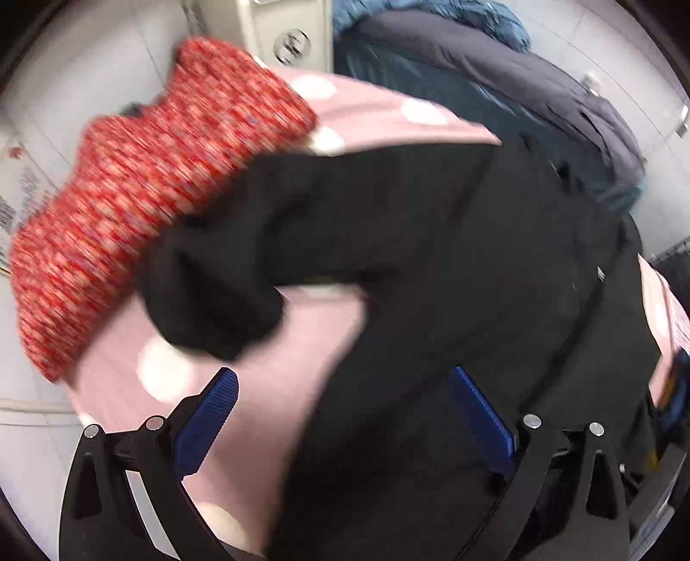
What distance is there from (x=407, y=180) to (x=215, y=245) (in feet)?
0.736

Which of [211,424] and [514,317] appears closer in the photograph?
[211,424]

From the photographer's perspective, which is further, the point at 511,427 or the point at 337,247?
the point at 337,247

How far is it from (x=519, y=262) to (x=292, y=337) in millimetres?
248

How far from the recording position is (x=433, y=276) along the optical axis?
0.224 metres

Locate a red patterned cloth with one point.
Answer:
(142, 190)

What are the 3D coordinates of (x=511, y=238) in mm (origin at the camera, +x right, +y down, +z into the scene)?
(187, -56, 250)

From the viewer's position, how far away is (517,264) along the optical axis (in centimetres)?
24.2

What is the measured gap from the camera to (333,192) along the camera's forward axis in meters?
0.269

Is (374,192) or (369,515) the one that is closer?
(369,515)

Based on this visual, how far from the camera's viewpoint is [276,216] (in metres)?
0.237

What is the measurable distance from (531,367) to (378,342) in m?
0.168

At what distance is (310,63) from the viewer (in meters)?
0.729

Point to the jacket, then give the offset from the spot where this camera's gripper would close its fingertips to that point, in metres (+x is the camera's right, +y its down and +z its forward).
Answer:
(473, 267), offset (0.125, -0.056, 0.101)

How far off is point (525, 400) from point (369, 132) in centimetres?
38.6

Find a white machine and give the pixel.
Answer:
[285, 35]

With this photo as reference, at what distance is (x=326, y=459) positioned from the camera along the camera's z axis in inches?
7.43

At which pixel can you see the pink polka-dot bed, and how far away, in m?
[266,354], 0.225 m

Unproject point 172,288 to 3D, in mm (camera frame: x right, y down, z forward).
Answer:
(-111, 0, 151)

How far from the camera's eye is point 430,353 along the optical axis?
0.213 m

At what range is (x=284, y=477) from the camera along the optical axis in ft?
0.615
